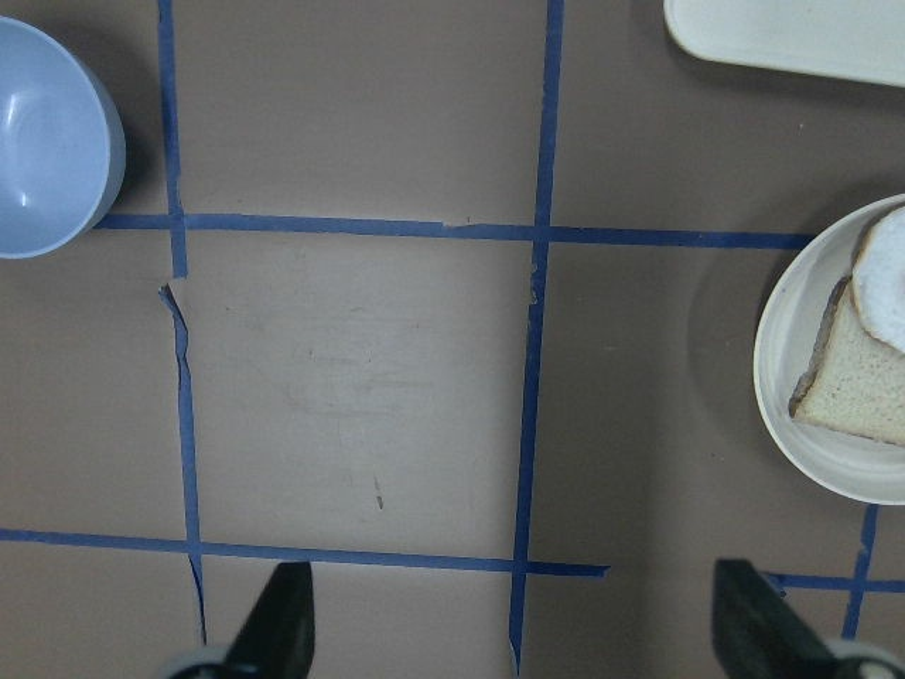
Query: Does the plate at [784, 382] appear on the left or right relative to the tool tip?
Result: Horizontally, the plate at [784, 382] is offset from the gripper to the right.
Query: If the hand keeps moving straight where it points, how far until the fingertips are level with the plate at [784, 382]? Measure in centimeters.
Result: Measured along the approach axis, the fingertips are short of the plate at [784, 382] by 27.1 centimetres.
